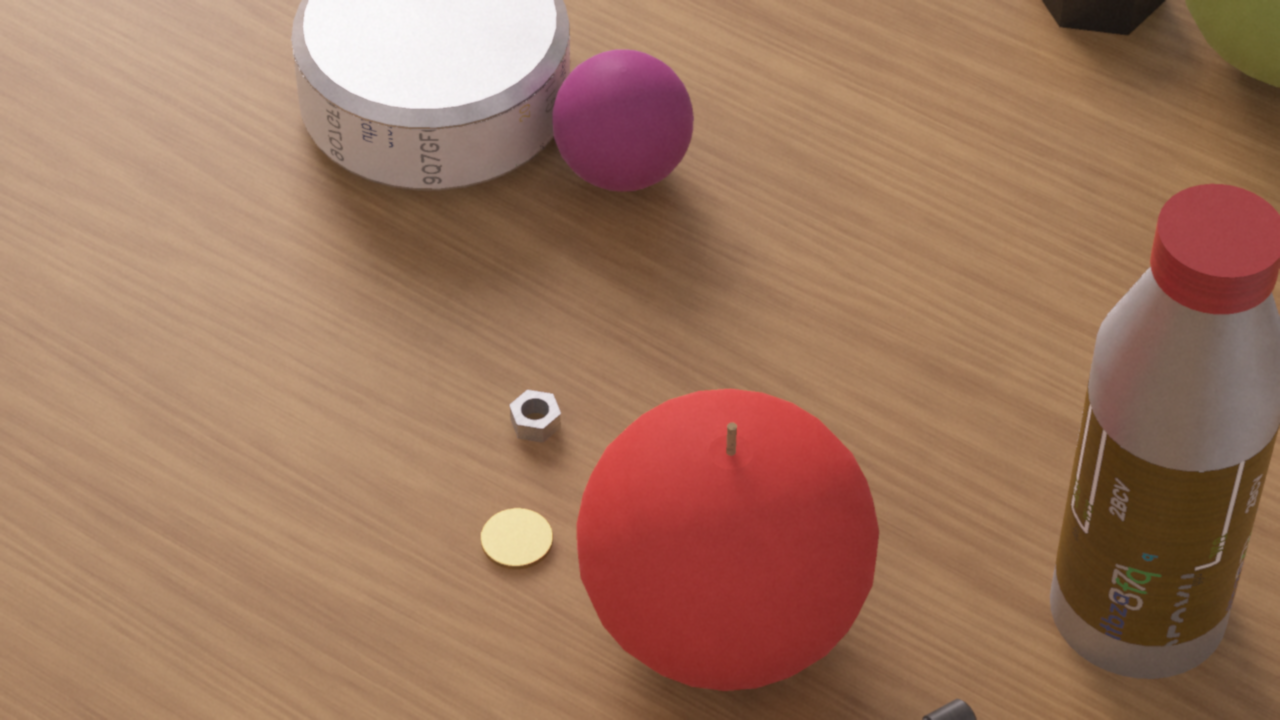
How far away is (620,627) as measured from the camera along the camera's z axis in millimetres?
759

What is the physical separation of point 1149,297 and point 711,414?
0.12 metres

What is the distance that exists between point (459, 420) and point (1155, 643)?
0.21 metres

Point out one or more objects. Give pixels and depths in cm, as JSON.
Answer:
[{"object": "bottle", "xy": [1174, 441], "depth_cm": 71.8}, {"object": "can", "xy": [430, 85], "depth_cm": 88.9}]

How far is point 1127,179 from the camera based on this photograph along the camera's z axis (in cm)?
91.3

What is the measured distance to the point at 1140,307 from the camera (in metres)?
0.71

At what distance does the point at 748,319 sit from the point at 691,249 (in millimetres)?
32

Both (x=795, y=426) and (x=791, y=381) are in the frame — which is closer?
(x=795, y=426)

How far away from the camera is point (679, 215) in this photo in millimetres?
902

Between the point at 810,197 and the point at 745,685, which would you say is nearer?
the point at 745,685

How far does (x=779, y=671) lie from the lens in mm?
760

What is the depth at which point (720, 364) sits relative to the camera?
2.834 feet

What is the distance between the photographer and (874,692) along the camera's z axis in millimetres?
789

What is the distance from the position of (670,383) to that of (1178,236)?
0.21 m

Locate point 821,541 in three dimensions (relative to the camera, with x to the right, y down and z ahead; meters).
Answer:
(0.046, 0.046, 0.745)

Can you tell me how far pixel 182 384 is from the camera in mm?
858

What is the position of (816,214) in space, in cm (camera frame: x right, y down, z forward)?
(5.4, -4.4, 90.3)
